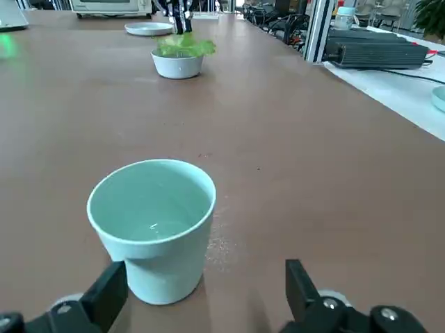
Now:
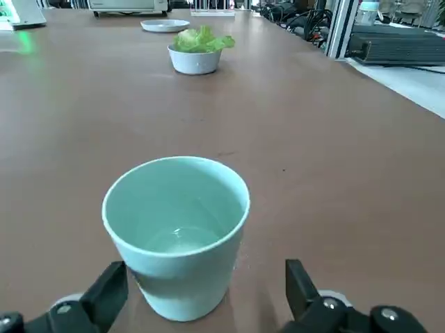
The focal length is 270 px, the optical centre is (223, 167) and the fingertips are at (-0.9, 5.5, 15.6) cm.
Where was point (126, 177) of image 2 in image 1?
[109, 179]
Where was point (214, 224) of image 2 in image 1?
[188, 217]
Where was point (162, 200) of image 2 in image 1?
[141, 198]
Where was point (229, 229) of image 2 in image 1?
[197, 220]
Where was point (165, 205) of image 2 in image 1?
[144, 203]
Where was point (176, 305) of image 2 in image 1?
[153, 289]
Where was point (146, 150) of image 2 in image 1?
[128, 154]
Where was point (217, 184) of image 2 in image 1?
[190, 182]
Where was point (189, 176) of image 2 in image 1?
[165, 176]
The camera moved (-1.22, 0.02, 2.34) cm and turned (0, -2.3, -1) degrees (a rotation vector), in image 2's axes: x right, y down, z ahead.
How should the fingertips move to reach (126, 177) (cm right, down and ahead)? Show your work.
Same point in image 1: (109, 179)
Lens distortion: small
With the camera's turn undone = (109, 179) rotated by (0, 2.3, 1) degrees = (121, 177)
Parallax in x = 121 - 126 = -5 px, too small to triangulate
Depth by eye ≈ 15.7 cm
Right of the camera = (x - centre x) × depth / focal length = (126 - 223) × 15.7 / 270 = -5.6 cm
Down from the camera = (y - centre y) × depth / focal length = (177 - 167) × 15.7 / 270 = 0.6 cm
Offset = (right, down, depth) - fingertips = (-5.6, 0.6, 15.7) - (-0.9, 5.5, 15.6) = (-4.7, -4.9, 0.1) cm
Would the fingertips close on that exact spot? no
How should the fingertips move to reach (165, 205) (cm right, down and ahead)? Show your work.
Same point in image 1: (144, 203)
Lens distortion: small, but the shift is too small to rely on once the turn is undone
Depth by eye ≈ 18.8 cm
Right of the camera = (x - centre x) × depth / focal length = (165 - 223) × 18.8 / 270 = -4.0 cm
Down from the camera = (y - centre y) × depth / focal length = (205 - 167) × 18.8 / 270 = 2.6 cm
Offset = (right, down, depth) - fingertips = (-4.0, 2.6, 18.8) - (-0.9, 5.5, 15.6) = (-3.1, -2.9, 3.2) cm
Would the fingertips close on that exact spot? no
